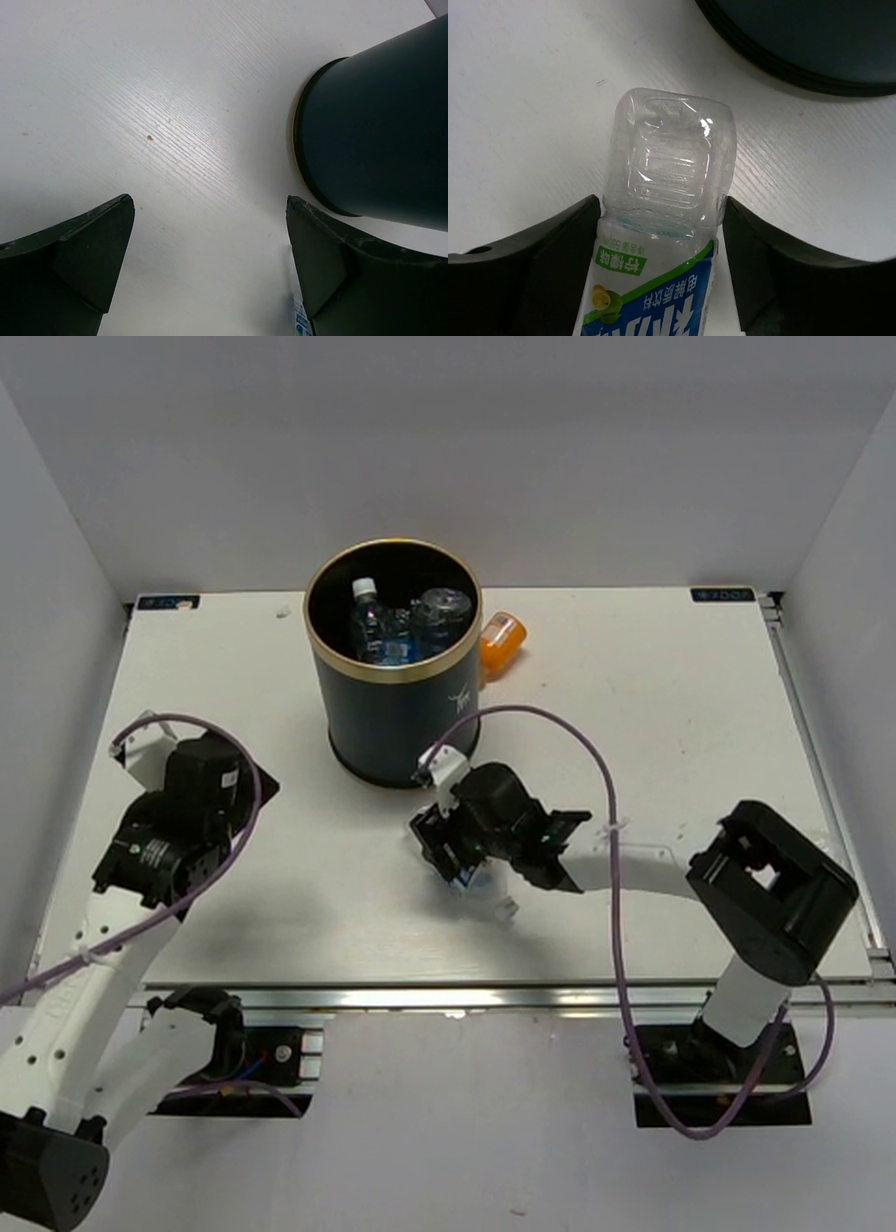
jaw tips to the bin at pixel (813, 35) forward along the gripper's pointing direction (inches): 2.1
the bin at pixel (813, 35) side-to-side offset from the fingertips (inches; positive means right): 2.9
